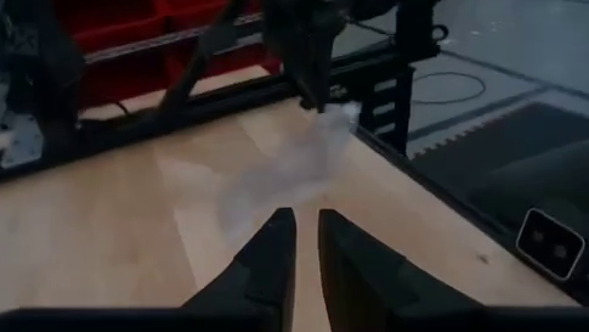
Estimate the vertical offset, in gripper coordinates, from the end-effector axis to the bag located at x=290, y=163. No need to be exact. You'd move 4 in down.
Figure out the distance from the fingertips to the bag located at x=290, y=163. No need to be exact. It measures 14 in.
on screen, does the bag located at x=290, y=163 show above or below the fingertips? The bag located at x=290, y=163 appears above the fingertips in the image.
